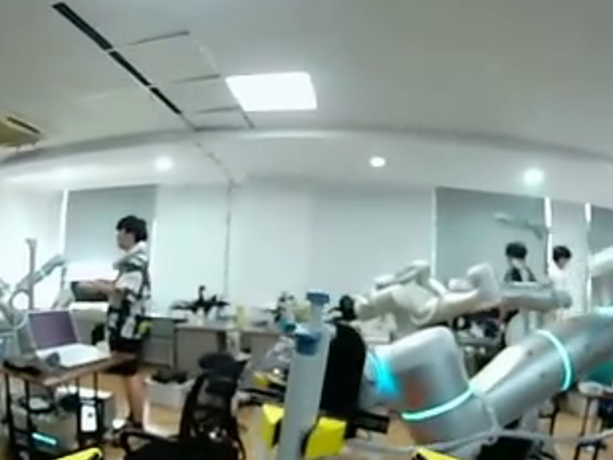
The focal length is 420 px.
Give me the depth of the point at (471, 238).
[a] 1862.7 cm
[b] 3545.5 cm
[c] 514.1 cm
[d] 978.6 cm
c
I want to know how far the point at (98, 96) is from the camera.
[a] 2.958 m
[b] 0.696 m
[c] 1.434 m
a
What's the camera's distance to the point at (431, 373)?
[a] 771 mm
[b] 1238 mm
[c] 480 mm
c
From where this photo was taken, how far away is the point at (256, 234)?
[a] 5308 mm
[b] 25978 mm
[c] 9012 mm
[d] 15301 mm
a
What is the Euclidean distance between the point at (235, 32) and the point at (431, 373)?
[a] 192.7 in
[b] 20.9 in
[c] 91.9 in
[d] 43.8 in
c
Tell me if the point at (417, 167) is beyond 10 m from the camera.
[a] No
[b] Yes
a
